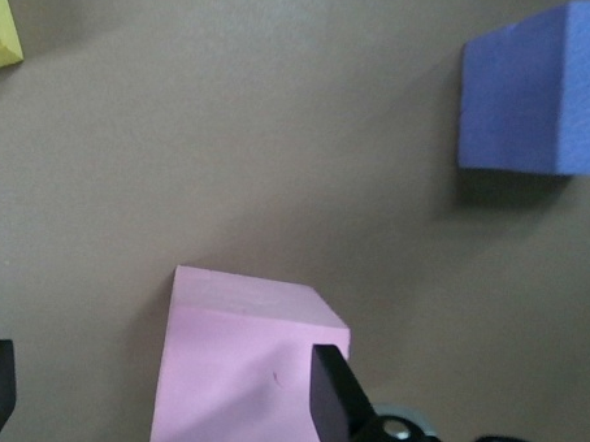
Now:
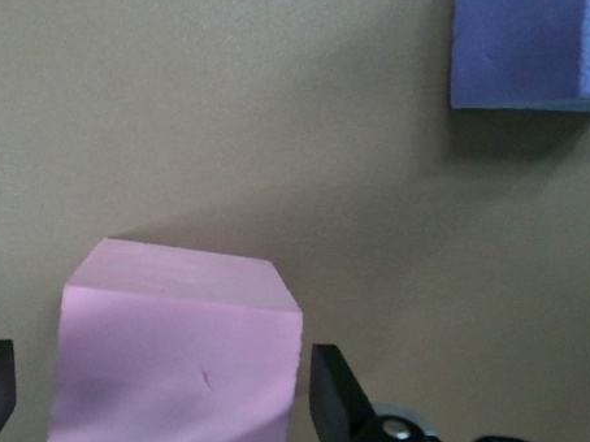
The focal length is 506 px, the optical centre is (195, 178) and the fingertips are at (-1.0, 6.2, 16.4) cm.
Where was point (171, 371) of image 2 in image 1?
[251, 372]
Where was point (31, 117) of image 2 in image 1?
[122, 165]
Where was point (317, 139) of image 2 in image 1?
[351, 189]
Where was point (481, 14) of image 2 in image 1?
[483, 97]
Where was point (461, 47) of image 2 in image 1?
[467, 120]
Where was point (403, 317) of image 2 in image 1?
[417, 334]
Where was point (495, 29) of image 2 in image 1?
[494, 111]
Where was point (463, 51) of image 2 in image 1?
[469, 123]
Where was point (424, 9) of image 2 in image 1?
[438, 88]
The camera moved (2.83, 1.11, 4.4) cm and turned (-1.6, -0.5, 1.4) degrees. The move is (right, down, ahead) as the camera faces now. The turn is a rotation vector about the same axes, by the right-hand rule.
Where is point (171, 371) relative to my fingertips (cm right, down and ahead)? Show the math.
In image 1: (251, 372)
Lens distortion: small
Corrected for the turn = (251, 372) rotated by (1.6, 0.5, -1.4) degrees = (259, 355)
Shift in x = 259 - 171 = 88 px
Pixels from centre = 259 - 195 = 64 px
Depth = (focal length × move right - pixels from centre × move ahead) / shift = (506 × 2.83 - 64 × 4.4) / 88 = (1431.98 - 281.6) / 88 = 1150.38 / 88 = 13.1 cm
Right of the camera = (x - centre x) × depth / focal length = (171 - 195) × 13.1 / 506 = -0.6 cm
Down from the camera = (y - centre y) × depth / focal length = (371 - 178) × 13.1 / 506 = 5.0 cm
From the fingertips = (right, down, depth) - fingertips = (-0.6, 5.0, 13.1) - (-1.0, 6.2, 16.4) = (0.4, -1.2, -3.3) cm
Between the fingers? maybe
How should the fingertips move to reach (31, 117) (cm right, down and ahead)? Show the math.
In image 1: (122, 165)
Lens distortion: small
Corrected for the turn = (122, 165) rotated by (1.6, 0.5, -1.4) degrees = (126, 153)
Shift in x = 126 - 31 = 95 px
Pixels from centre = 126 - 195 = -69 px
Depth = (focal length × move right - pixels from centre × move ahead) / shift = (506 × 2.83 - (-69) × 4.4) / 95 = (1431.98 - (-303.6)) / 95 = 1735.58 / 95 = 18.3 cm
Right of the camera = (x - centre x) × depth / focal length = (31 - 195) × 18.3 / 506 = -5.9 cm
Down from the camera = (y - centre y) × depth / focal length = (117 - 178) × 18.3 / 506 = -2.2 cm
From the fingertips = (right, down, depth) - fingertips = (-5.9, -2.2, 18.3) - (-1.0, 6.2, 16.4) = (-4.9, -8.4, 1.9) cm
Between the fingers? no
